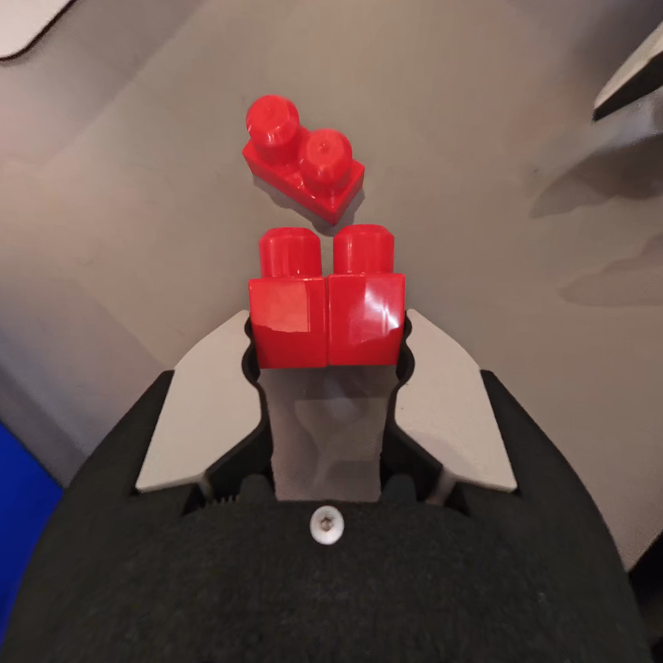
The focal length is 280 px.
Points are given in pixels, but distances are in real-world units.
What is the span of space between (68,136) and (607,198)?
0.338 metres

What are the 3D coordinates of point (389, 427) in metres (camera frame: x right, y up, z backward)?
(0.015, -0.025, -0.073)

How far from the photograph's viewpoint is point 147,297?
6.80 inches

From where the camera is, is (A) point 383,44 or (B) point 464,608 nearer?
(B) point 464,608

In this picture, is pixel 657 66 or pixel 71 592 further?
pixel 657 66

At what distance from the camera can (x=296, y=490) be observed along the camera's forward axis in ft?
0.537

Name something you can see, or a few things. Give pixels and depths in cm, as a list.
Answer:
- flat red two-stud block (305, 161): 13.5 cm

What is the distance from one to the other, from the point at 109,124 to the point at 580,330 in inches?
12.51

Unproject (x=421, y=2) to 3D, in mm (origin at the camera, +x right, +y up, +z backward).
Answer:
(57, 207, -175)

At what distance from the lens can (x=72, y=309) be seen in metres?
0.174

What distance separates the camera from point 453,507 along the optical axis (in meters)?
0.062

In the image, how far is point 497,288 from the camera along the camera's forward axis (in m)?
0.166

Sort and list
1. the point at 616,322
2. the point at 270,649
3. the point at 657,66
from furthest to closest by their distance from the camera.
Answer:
1. the point at 616,322
2. the point at 657,66
3. the point at 270,649

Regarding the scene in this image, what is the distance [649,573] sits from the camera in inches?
6.53

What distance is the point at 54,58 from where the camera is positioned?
0.598ft

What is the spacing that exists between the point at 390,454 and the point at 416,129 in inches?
7.44

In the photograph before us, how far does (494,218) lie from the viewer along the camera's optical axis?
0.168m

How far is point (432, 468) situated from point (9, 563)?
0.618 feet
